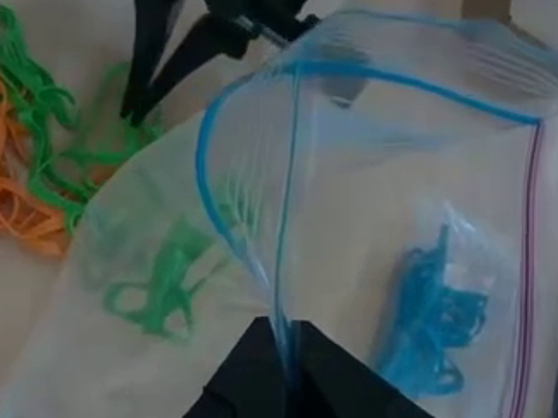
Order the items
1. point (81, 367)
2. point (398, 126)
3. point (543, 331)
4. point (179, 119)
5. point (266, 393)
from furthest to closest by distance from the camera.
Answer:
point (543, 331) > point (398, 126) > point (179, 119) > point (81, 367) > point (266, 393)

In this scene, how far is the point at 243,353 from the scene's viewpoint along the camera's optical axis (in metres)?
0.083

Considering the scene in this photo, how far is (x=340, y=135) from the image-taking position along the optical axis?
41.5 cm

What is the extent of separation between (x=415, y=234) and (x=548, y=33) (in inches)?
8.22

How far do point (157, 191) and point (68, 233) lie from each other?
6.1cm

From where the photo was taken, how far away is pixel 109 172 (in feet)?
1.025

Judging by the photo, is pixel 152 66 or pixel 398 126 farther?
pixel 398 126

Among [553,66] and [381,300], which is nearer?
[381,300]

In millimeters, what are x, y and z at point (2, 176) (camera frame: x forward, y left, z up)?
(271, 140, 17)

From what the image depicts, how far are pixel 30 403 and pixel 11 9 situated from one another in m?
0.216

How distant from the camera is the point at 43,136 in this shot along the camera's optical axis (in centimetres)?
29.4

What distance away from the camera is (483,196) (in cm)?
48.4

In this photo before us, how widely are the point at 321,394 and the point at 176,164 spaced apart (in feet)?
0.899

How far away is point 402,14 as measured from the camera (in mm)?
479

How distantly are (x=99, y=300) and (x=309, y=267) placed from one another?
14.4 centimetres

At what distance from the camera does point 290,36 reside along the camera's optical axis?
28.2 cm

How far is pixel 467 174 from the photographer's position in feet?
1.574

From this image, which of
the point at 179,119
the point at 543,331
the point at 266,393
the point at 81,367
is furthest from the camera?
the point at 543,331

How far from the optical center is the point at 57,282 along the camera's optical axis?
28.7 centimetres

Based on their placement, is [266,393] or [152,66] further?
[152,66]

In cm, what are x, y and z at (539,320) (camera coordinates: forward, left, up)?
(48.7, -21.9, -9.5)

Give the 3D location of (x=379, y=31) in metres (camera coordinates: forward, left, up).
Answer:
(0.454, -0.078, 0.138)

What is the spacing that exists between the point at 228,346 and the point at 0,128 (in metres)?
0.174
